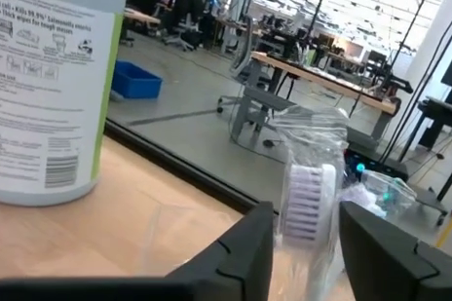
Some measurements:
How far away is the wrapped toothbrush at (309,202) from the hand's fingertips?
That's about 0.005m.

